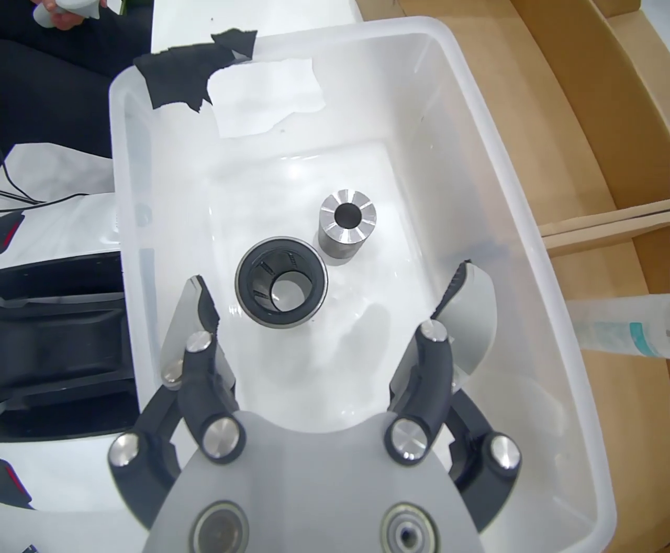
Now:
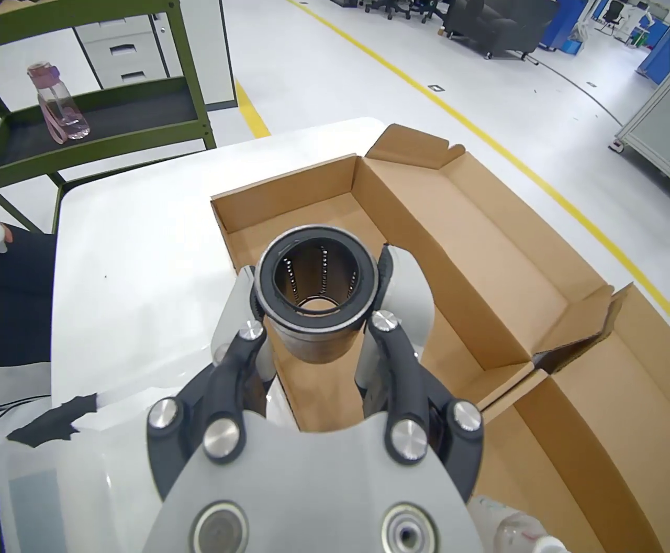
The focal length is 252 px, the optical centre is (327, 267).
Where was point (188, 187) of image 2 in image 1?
out of view
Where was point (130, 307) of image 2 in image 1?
hidden
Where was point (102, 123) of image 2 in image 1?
out of view
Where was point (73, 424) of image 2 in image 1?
[211, 83]
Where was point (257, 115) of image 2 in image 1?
out of view
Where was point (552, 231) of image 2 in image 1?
out of view
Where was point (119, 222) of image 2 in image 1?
out of view
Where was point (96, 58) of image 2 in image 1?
out of view
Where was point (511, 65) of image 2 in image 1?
out of view
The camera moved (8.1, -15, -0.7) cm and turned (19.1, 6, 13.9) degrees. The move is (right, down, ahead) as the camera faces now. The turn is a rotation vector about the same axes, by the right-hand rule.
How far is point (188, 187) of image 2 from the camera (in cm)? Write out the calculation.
Same point in image 1: out of view, so can't triangulate
Depth by eye: about 39.8 cm
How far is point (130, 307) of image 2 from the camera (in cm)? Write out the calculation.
Same point in image 1: hidden, so can't triangulate
Depth by eye: about 29.7 cm
